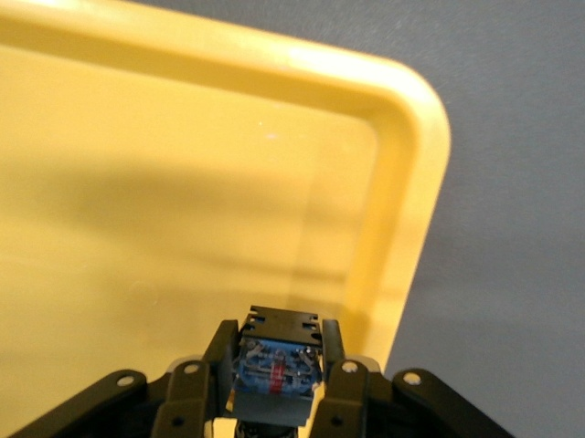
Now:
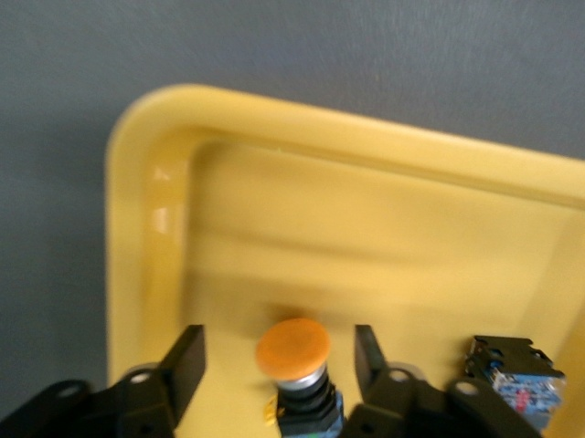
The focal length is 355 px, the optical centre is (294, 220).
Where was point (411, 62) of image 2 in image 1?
out of view
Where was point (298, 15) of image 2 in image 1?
out of view
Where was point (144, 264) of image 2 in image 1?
out of view
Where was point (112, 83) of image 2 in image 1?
out of view
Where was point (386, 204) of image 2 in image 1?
[138, 109]
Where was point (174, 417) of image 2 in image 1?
on the gripper
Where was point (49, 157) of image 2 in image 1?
out of view
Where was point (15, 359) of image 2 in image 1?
out of view
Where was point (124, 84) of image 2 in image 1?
out of view
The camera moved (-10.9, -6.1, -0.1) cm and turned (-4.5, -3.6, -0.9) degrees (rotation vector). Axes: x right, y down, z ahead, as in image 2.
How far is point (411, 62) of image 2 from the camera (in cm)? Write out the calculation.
Same point in image 1: out of view, so can't triangulate
Estimated depth ≈ 15.2 cm
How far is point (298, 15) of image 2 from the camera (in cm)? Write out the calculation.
Same point in image 1: out of view, so can't triangulate
Estimated depth ≈ 14.7 cm
